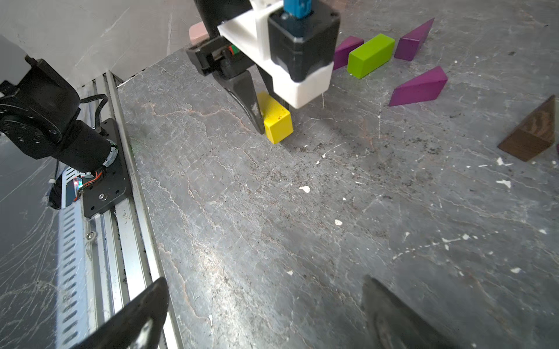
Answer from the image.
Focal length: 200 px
**Question:** From the camera's point of view, is pixel (163, 300) more than 6.5 centimeters away?
**Answer:** Yep.

**Question:** Pixel (228, 270) — depth? Tell me briefly.
**Answer:** Depth: 21.5 centimeters.

**Question:** How far does pixel (320, 185) lie from the point of view of this shot? Answer in a sentence.
**Answer:** It's about 23.8 centimeters away.

**Question:** How far away from the viewer does pixel (484, 278) sit? Tell me briefly.
**Answer:** About 16.7 centimeters.

**Question:** Pixel (376, 322) — depth? Tell me briefly.
**Answer:** About 8.4 centimeters from the camera.

**Question:** How far does the camera sit from pixel (38, 328)? Tell me briefly.
**Answer:** Somewhere near 22.6 centimeters.

**Question:** please estimate depth for pixel (414, 157)
Answer in a sentence.
**Answer:** It's roughly 23.0 centimeters from the lens.

